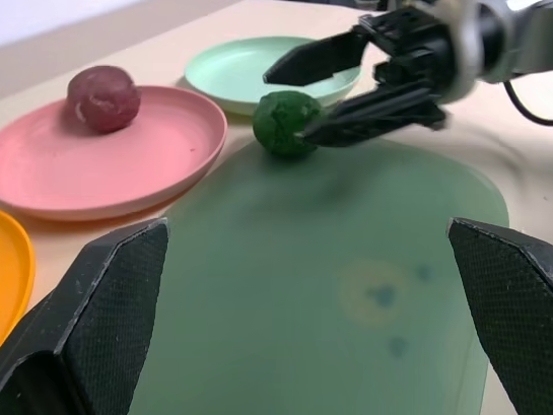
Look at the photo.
Q1. Let me know the depth of the point at column 75, row 220. A rough figure will do.
A1. Roughly 26cm from the viewpoint.

Q2. Work out how far the point at column 482, row 194 is from the camera's viewpoint. A rough figure will do.
A2. About 29cm from the camera.

Q3. Give the depth of the point at column 0, row 281 relative to the camera. A rough figure will do.
A3. That's 23cm.

Q4. Which of the point at column 49, row 160 and the point at column 433, row 388 is the camera farther from?
A4. The farther one is the point at column 49, row 160.

Q5. What is the distance between the camera and the point at column 359, row 60? A rough figure will do.
A5. It's 30cm away.

Q6. Let me know the depth of the point at column 440, row 68. A rough figure will do.
A6. Its depth is about 24cm.

